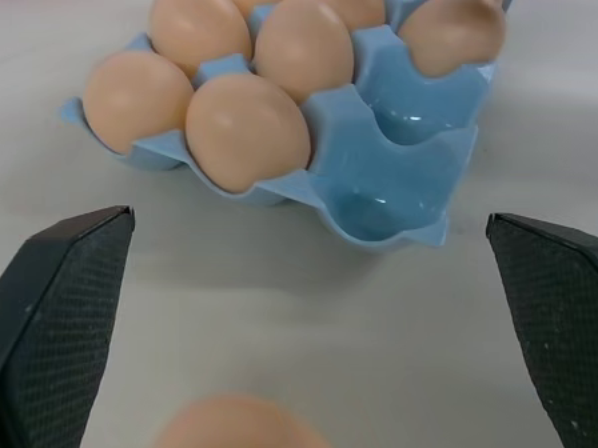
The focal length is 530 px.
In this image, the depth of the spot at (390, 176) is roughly 0.179 m.
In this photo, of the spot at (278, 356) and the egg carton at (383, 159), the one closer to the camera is the spot at (278, 356).
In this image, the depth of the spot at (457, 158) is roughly 0.166 m.
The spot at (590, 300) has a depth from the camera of 0.074 m.
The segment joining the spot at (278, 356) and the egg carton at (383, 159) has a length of 0.075 m.
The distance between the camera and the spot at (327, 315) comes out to 0.157 m.
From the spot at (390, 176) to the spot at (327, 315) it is 0.053 m.
